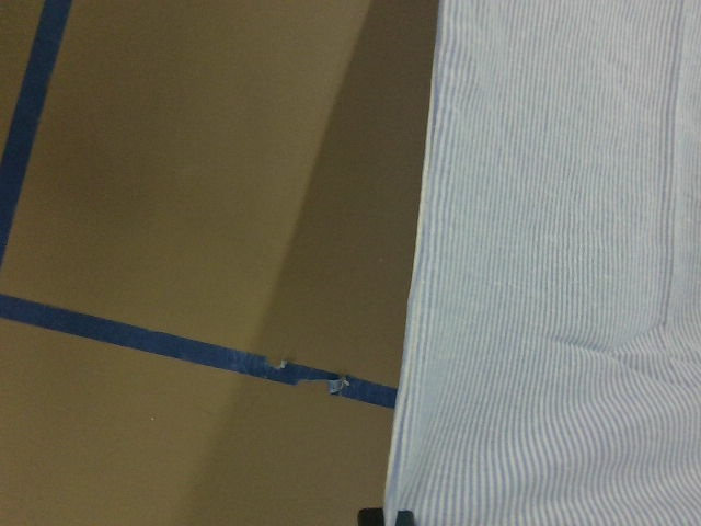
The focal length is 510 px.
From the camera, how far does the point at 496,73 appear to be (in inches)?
9.27

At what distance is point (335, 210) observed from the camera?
23.2 centimetres

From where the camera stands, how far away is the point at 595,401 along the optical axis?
0.762 feet

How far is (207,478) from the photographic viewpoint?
0.22 m

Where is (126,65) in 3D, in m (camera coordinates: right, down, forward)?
(-0.094, -0.084, 0.213)

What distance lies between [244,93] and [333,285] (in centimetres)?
9.3

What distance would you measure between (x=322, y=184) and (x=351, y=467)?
0.13m

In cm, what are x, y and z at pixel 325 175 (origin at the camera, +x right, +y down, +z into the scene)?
(-1.1, -4.1, 23.0)

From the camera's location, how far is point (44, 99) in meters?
0.21

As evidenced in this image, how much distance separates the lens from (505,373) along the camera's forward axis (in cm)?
22.7

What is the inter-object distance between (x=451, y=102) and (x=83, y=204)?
6.55 inches

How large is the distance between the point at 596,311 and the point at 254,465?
17.3cm

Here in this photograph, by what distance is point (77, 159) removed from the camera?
0.696 feet

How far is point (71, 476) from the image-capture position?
0.21 meters

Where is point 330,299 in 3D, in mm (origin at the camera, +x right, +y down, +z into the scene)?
(-10, 16, 235)

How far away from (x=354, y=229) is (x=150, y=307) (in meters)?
0.10

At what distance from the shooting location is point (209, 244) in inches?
8.83

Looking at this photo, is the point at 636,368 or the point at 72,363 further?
the point at 636,368

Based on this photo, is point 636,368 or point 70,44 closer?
point 70,44

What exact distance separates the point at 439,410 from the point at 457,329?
3.6 cm

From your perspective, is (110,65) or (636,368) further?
(636,368)
